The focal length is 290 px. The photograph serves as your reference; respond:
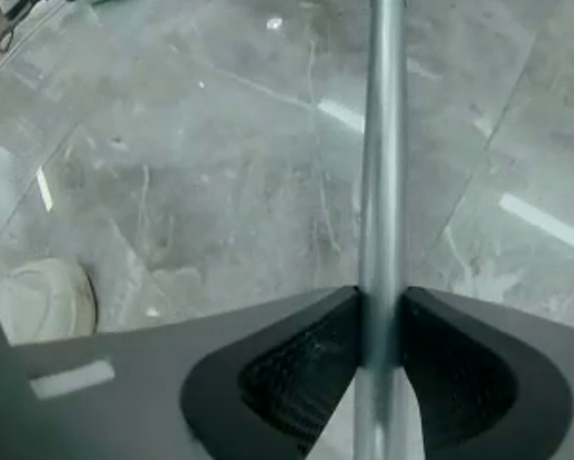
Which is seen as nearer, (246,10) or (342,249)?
(342,249)

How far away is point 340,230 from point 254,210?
0.067 m

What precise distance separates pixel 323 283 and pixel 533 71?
252mm

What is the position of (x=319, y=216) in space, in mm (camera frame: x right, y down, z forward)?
(22, -9, 202)

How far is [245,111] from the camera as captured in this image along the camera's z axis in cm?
25.1

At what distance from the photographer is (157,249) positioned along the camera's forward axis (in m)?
0.245

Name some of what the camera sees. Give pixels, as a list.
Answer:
- broom [380, 174]

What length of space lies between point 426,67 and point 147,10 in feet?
1.517

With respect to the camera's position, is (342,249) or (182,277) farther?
(182,277)

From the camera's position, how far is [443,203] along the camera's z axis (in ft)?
0.565

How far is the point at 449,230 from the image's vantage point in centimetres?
16.7

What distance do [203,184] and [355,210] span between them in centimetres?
12.9

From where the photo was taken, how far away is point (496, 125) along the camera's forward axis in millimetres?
167

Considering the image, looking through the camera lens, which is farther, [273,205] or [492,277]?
[273,205]

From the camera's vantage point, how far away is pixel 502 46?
177 mm

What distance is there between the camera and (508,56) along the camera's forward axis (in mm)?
173

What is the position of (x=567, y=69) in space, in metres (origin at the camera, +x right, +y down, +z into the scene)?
(0.245, -0.137, 0.147)

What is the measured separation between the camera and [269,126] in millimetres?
237
